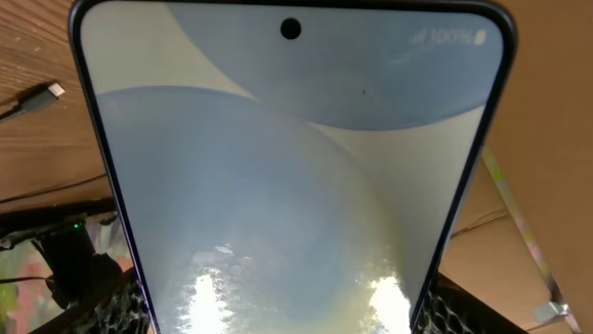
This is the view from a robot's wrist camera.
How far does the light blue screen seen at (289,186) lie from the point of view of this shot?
That's 70 millimeters.

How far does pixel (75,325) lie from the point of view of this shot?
That's 60 millimeters.

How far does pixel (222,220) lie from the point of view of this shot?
That's 75 millimeters.

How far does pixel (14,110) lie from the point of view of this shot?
That's 226 millimeters.

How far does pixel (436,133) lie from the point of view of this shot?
That's 64 millimeters.

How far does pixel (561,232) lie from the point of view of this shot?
That's 735 millimeters.

